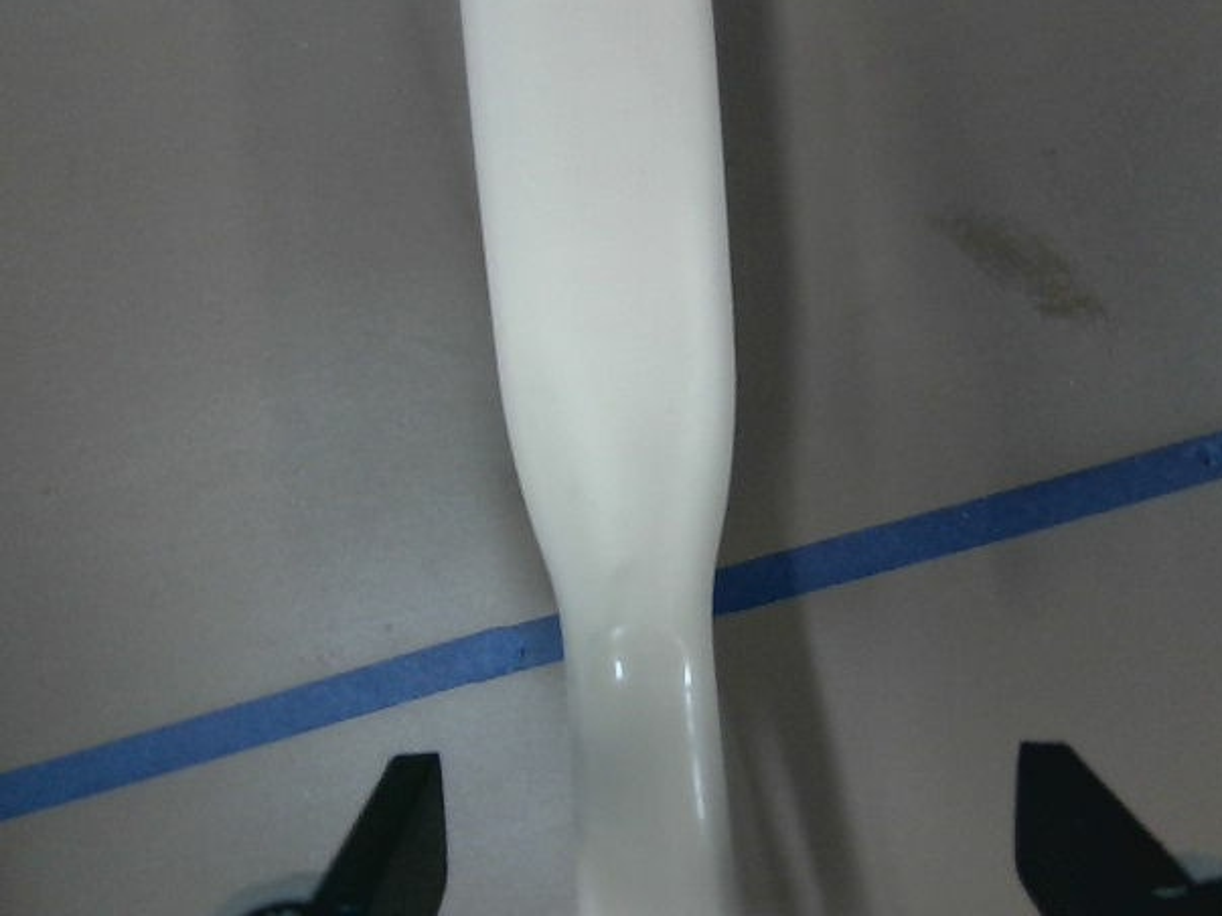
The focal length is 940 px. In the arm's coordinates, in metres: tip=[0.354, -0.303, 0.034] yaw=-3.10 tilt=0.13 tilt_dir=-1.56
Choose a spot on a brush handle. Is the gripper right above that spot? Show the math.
Brush handle: at (588, 35)
Going straight down, the gripper lands at: (721, 768)
Gap right in the picture ≈ -0.019 m
Gap up in the picture ≈ 0.118 m
Picture right, in the arm's axes = (cos(yaw), sin(yaw)) = (cos(-3.10), sin(-3.10)) = (-0.999, -0.042)
Picture up, in the arm's axes = (-sin(yaw), cos(yaw)) = (0.042, -0.999)
Move = gap right × picture right + gap up × picture up = -0.019 × (-0.999, -0.042) + 0.118 × (0.042, -0.999) = (0.024, -0.117) m
New position = tip + move = (0.354, -0.303) + (0.024, -0.117) = (0.378, -0.420) m
Length of the move = √(0.024² + (-0.117)²) = 0.119 m
Lined up (within 0.02 m)? 0.119 ≥ 0.02, so no
